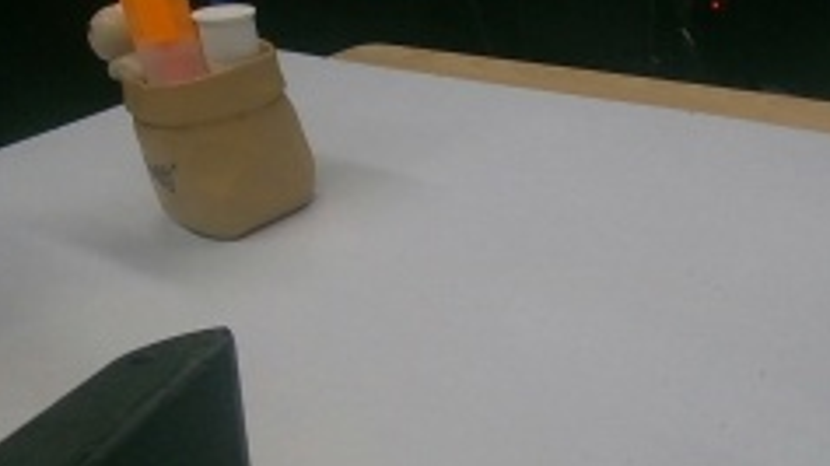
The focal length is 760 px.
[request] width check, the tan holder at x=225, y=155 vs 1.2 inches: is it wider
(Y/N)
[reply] Y
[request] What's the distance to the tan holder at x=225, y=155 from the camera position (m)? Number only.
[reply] 0.347
